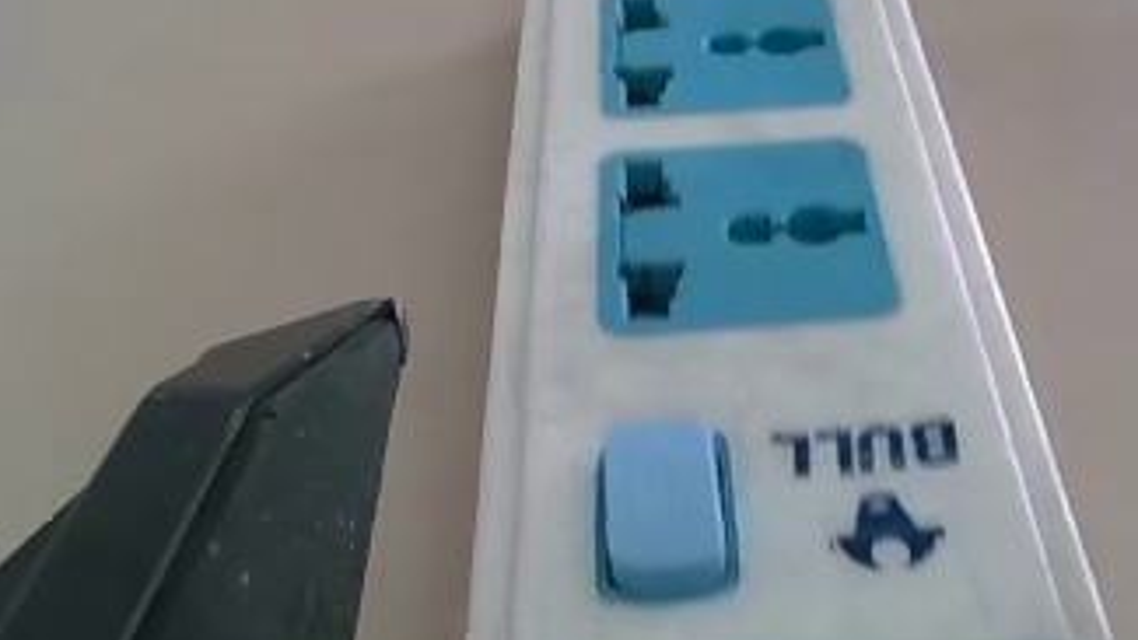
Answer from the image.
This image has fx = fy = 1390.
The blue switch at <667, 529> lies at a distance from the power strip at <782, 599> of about 1 cm.
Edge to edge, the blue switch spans 1 cm.
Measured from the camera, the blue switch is 12 cm away.
